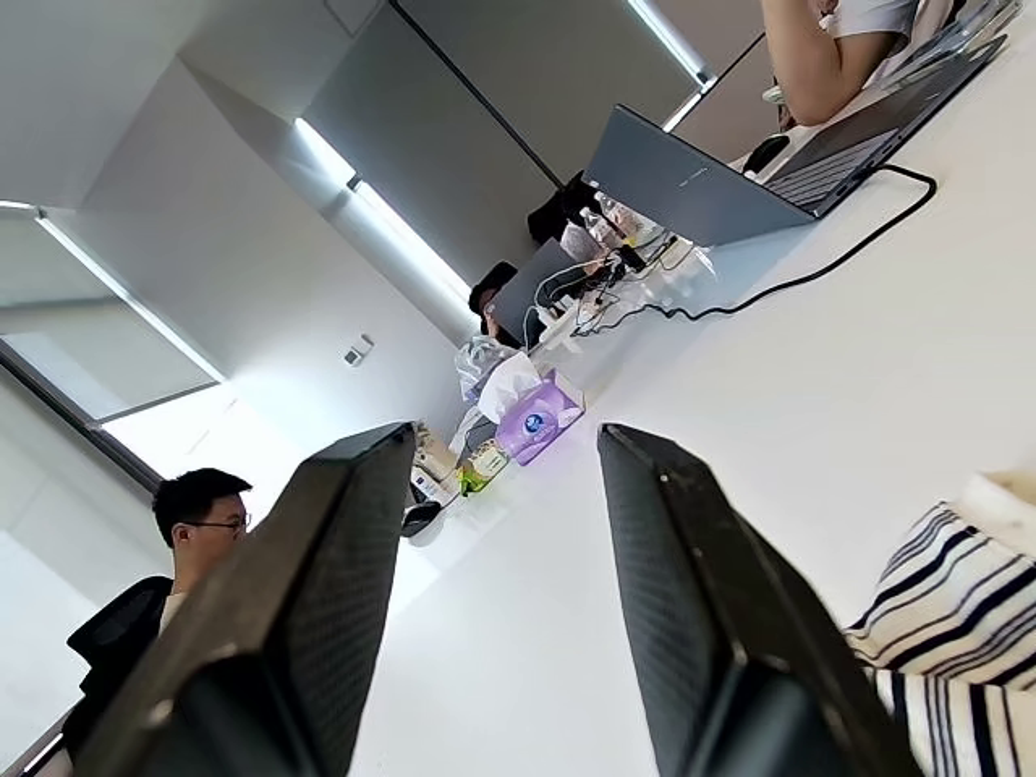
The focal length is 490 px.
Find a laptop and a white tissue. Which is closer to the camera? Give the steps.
Laptop: pixel (656, 174), depth ≈ 60.4 cm
White tissue: pixel (515, 376), depth ≈ 69.1 cm
Comparison: 60.4 < 69.1
Answer: laptop
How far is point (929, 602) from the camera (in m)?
0.159
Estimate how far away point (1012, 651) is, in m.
0.134
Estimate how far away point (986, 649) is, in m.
0.139
